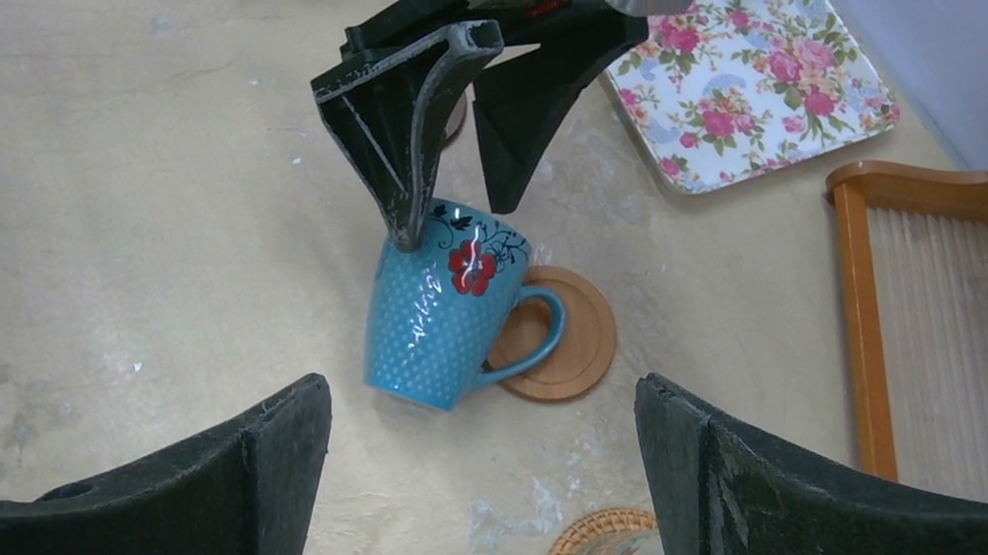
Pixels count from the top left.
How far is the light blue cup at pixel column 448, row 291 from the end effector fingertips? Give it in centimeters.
14.9
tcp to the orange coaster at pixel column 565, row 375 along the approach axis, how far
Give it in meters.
0.119
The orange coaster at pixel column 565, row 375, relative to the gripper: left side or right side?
right
